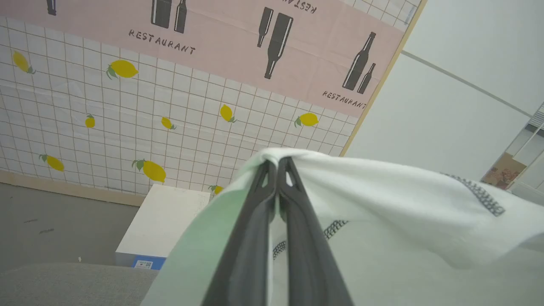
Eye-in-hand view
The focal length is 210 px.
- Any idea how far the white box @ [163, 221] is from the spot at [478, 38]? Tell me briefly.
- The real-world distance between the white box @ [163, 221] and the spot at [478, 38] is approximately 142.9 centimetres.
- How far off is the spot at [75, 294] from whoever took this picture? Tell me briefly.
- Measured from the camera, the spot at [75, 294] is 29.8 centimetres away.
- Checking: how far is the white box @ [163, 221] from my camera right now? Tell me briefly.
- Seen from the camera, the white box @ [163, 221] lies at a depth of 68.2 centimetres.
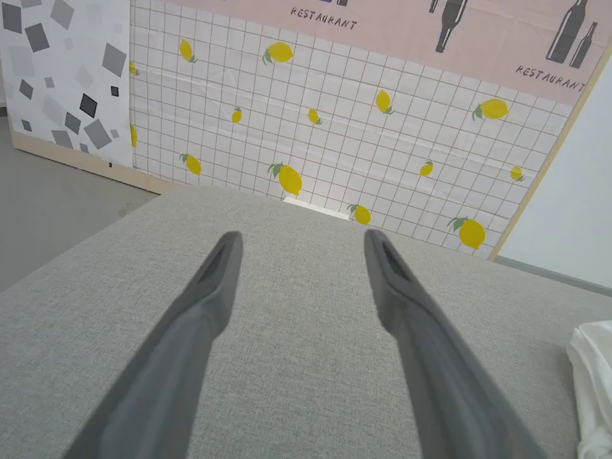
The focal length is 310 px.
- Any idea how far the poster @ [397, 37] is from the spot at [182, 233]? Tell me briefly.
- The real-world distance between the poster @ [397, 37] and the spot at [182, 233] is approximately 73.6 centimetres.
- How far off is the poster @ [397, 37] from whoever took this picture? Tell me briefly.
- Measured from the camera, the poster @ [397, 37] is 77.7 centimetres away.
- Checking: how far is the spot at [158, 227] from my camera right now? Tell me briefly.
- Seen from the camera, the spot at [158, 227] lies at a depth of 38.4 centimetres.
